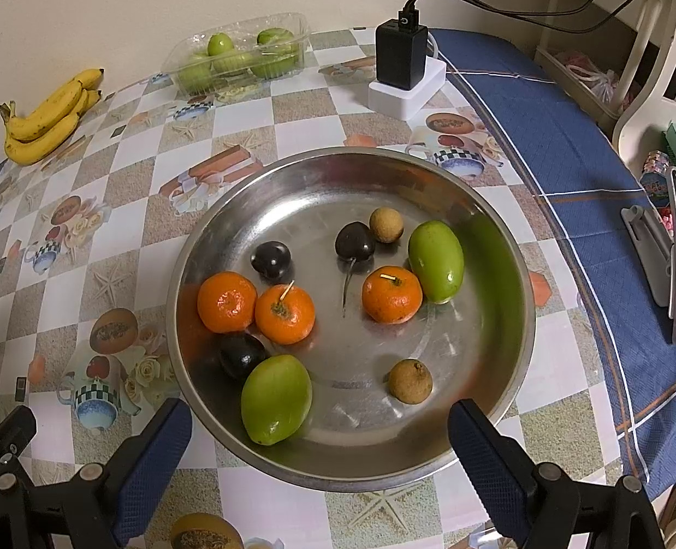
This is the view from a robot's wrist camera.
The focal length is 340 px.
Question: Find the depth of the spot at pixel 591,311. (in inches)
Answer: Approximately 8.2 inches

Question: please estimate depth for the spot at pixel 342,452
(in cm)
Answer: Approximately 17.2 centimetres

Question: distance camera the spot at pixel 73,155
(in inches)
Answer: Approximately 13.5 inches

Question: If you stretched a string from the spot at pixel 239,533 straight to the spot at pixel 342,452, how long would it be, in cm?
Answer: Approximately 8.6 centimetres

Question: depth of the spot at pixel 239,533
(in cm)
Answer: Approximately 15.1 centimetres

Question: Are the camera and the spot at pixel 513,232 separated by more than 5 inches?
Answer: Yep

